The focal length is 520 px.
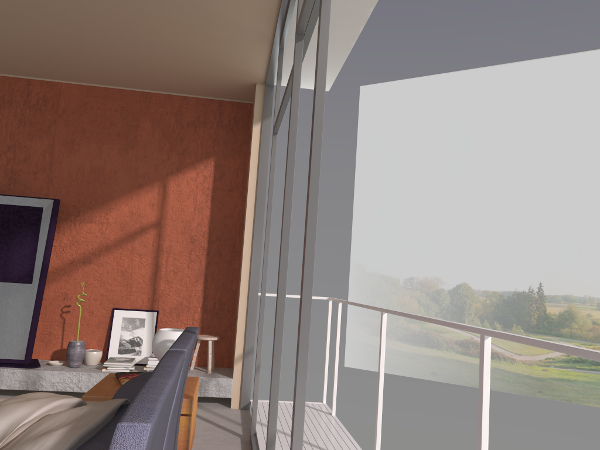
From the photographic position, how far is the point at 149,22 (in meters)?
4.08

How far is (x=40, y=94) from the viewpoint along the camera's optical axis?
546 centimetres

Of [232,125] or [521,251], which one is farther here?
[521,251]

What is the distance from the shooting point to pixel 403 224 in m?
22.1

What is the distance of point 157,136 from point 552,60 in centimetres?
1882

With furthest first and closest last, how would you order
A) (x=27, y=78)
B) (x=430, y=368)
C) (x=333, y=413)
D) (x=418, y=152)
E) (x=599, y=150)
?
(x=418, y=152) → (x=430, y=368) → (x=599, y=150) → (x=27, y=78) → (x=333, y=413)

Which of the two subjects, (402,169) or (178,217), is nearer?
(178,217)

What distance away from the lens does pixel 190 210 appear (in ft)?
18.2

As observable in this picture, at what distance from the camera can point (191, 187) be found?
18.3 feet

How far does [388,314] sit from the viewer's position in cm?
2193

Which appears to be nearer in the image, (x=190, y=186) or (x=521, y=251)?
(x=190, y=186)

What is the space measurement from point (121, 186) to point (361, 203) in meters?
18.4

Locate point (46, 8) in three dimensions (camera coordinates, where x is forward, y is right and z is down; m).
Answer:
(3.97, -1.94, -1.65)

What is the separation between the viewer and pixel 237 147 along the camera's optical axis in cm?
569

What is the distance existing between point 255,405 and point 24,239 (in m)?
2.75

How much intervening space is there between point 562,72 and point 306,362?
69.6ft

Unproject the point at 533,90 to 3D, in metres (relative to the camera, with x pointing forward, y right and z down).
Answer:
(20.00, 8.99, -5.18)

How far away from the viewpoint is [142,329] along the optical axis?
17.5 ft

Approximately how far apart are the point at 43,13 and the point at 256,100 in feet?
6.49

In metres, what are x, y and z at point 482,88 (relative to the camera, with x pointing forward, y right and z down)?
(21.05, 7.39, -5.52)

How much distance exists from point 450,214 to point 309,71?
17.4m

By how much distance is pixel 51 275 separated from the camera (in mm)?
5297

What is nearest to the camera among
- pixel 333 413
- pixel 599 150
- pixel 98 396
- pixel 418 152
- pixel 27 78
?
pixel 98 396
